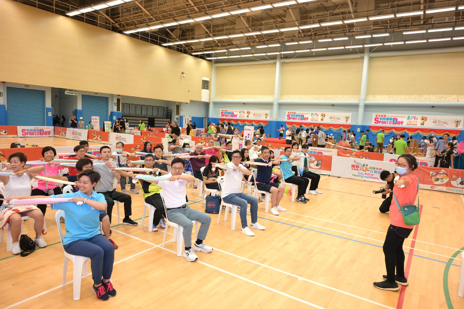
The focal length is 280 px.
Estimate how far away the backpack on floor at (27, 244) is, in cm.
472.7
